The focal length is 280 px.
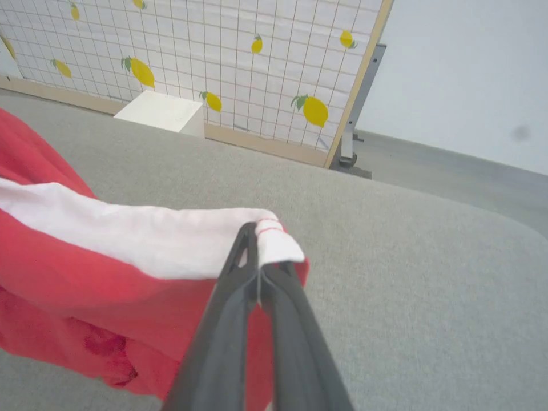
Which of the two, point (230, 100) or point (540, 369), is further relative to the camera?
point (230, 100)

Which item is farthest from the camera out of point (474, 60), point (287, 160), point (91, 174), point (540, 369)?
point (474, 60)

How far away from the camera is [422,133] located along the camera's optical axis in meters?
1.02

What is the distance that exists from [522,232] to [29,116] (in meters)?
0.79

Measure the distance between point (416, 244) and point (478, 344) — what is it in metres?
0.12

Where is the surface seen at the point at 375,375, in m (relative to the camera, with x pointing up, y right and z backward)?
(-0.149, 0.089, -0.256)

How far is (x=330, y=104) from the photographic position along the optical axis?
2.768ft

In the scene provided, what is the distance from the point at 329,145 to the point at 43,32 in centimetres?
103.6

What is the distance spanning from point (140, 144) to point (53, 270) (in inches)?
12.76

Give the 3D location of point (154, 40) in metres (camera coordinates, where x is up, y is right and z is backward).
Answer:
(0.499, -0.359, -0.815)

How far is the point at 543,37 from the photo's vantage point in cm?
75.1

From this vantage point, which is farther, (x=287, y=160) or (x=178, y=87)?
(x=178, y=87)

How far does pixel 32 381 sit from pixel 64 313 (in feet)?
0.43

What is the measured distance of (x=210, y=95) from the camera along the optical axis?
907 millimetres

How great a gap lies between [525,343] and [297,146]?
2.531 ft

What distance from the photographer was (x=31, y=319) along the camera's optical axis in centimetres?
19.4

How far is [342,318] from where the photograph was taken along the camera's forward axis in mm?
284

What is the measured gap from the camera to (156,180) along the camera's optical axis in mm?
368

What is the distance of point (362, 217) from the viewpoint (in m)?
0.38

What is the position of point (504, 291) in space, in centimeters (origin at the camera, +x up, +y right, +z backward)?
(-10.0, 26.7, -34.6)

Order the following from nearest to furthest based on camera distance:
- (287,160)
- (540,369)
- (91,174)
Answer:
1. (540,369)
2. (91,174)
3. (287,160)

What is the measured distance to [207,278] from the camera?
0.12 metres

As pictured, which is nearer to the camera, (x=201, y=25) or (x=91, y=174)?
(x=91, y=174)
